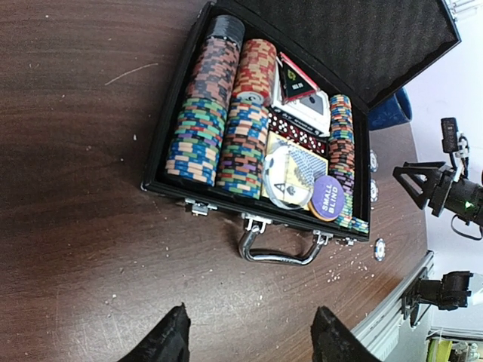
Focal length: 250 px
What distance lies between the blue-white poker chip at 379,248 and the tips of the gripper in cm?
Right now, the blue-white poker chip at 379,248 is 39.1 centimeters from the gripper tips.

Where does the black case at 359,48 sit laterally compared with the fingertips in cm?
Compared with the fingertips, the black case at 359,48 sits off to the side by 14.6 centimeters to the right.

As the gripper's camera sees it, which way, up or down, to aim at the black case at 359,48?
Pointing the TCP at the black case at 359,48 means moving it in the image up.

